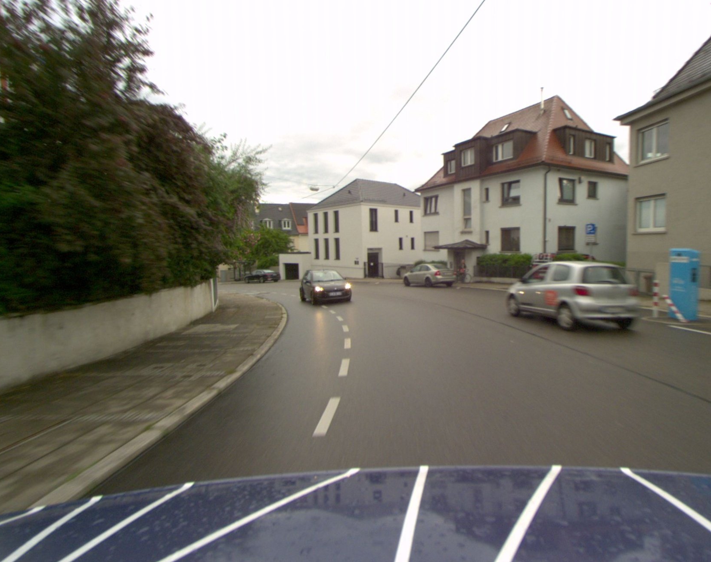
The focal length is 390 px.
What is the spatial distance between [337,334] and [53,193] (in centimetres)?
621

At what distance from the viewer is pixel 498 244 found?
2539 cm

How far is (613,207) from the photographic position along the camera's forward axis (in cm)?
2413

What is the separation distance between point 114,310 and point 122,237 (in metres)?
2.94

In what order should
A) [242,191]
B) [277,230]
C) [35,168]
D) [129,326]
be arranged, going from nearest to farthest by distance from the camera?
[35,168] → [129,326] → [242,191] → [277,230]

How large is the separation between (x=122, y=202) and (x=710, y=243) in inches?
660

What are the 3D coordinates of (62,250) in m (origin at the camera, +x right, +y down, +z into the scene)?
(-3.82, -0.42, 6.08)

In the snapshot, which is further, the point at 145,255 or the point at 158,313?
the point at 158,313

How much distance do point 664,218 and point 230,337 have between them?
16678 millimetres

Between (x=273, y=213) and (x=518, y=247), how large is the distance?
157 ft

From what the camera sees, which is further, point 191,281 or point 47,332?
point 191,281

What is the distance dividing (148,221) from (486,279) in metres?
22.2

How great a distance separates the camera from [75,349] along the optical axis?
690 cm

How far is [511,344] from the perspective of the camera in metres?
7.20

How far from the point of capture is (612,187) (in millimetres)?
23959

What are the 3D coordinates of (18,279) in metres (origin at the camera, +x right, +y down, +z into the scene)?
(-4.12, -0.03, 5.80)

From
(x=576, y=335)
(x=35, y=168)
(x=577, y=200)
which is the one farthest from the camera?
(x=577, y=200)

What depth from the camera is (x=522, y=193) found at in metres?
22.9

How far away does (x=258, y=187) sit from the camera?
10.7 metres

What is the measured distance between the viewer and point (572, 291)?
24.3ft

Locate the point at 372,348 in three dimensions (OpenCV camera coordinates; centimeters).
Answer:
(43, 137, 808)

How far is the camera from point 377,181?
150 ft

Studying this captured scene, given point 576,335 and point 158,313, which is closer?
point 576,335
